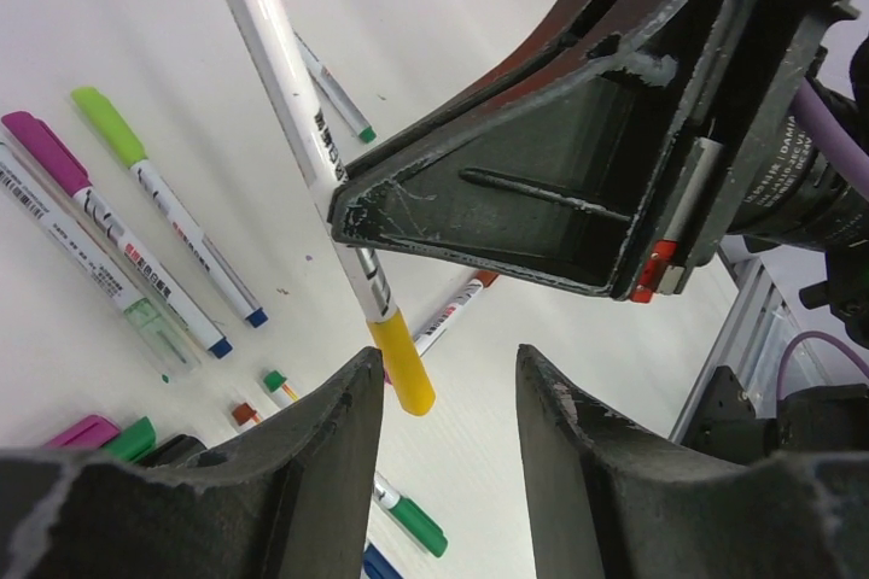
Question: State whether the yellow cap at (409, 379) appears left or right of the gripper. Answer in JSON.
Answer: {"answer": "left"}

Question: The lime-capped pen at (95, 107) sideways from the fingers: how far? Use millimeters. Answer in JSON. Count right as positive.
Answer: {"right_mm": -170}

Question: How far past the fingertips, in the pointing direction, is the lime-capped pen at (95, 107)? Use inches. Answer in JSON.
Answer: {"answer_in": 5.8}

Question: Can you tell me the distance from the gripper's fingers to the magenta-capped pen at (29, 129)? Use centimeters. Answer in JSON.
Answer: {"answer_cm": 22.4}

